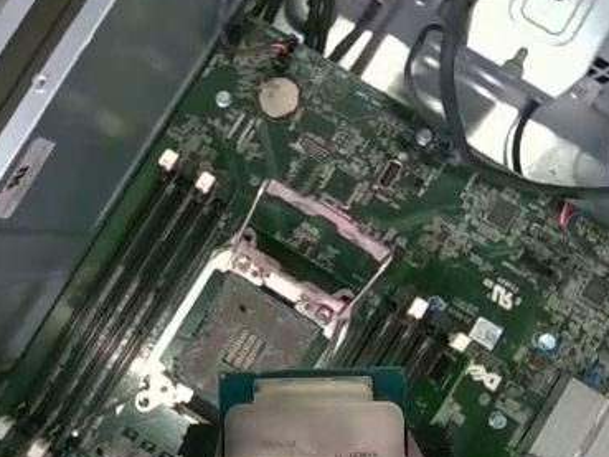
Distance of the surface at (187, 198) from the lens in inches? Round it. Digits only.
13

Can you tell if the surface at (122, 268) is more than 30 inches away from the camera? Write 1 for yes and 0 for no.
0

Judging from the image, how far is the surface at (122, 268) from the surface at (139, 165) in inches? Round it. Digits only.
2

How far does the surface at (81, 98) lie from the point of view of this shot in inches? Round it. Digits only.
8

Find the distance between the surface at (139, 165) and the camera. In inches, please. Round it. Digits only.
12

